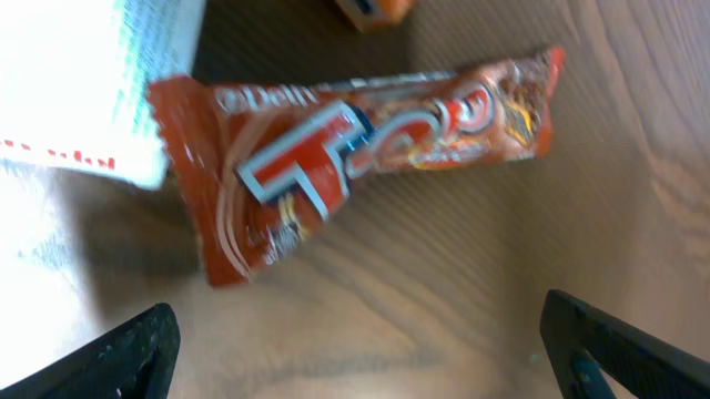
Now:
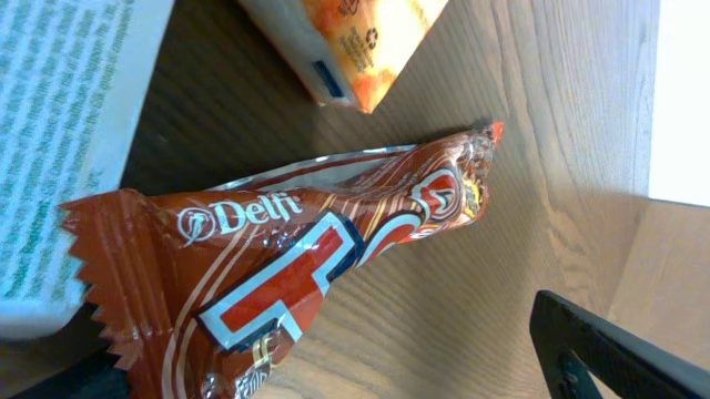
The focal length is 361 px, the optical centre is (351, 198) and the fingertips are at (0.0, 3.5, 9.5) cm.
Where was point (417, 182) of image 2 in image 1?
[442, 91]
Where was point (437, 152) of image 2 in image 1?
[472, 70]
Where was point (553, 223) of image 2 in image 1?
[657, 172]
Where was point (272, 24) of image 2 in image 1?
out of view
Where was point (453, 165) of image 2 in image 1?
[490, 84]
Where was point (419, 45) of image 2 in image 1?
out of view
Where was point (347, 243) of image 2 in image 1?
[357, 127]
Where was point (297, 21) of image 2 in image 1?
out of view
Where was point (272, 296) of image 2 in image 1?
[290, 159]
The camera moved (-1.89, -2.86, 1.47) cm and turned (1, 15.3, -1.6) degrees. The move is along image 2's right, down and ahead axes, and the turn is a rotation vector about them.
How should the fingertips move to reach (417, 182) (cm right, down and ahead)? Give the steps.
Match in image 1: (442, 91)
Lens distortion: small
With the camera's turn undone = (442, 91) rotated by (-1, -15.3, 1.6) degrees = (346, 102)
Parallax in y = 102 - 182 = -80 px
Pixels from centre = 102 - 198 = -96 px
Depth = (focal length * move down - pixels from centre * move ahead) / parallax = (361 * (-2.86) - (-96) * 1.47) / (-80) = (-1032.46 - (-141.12)) / (-80) = -891.34 / (-80) = 11.1 cm
Right of the camera = (x - centre x) * depth / focal length = (417 - 351) * 11.1 / 361 = 2.0 cm
Down from the camera = (y - centre y) * depth / focal length = (182 - 198) * 11.1 / 361 = -0.5 cm
Offset = (right, down, depth) - fingertips = (2.0, -0.5, 11.1) - (0.0, 3.5, 9.5) = (2.0, -4.0, 1.6) cm
Is that point where the fingertips would close? no
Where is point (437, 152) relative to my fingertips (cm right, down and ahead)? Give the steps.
Match in image 1: (472, 70)
Lens distortion: small
With the camera's turn undone = (472, 70) rotated by (-1, -15.3, 1.6) degrees = (374, 85)
Parallax in y = 85 - 152 = -67 px
Pixels from centre = 85 - 198 = -113 px
Depth = (focal length * move down - pixels from centre * move ahead) / parallax = (361 * (-2.86) - (-113) * 1.47) / (-67) = (-1032.46 - (-166.11)) / (-67) = -866.35 / (-67) = 12.9 cm
Right of the camera = (x - centre x) * depth / focal length = (437 - 351) * 12.9 / 361 = 3.1 cm
Down from the camera = (y - centre y) * depth / focal length = (152 - 198) * 12.9 / 361 = -1.6 cm
Offset = (right, down, depth) - fingertips = (3.1, -1.6, 12.9) - (0.0, 3.5, 9.5) = (3.1, -5.1, 3.4) cm
Is that point where the fingertips would close? no
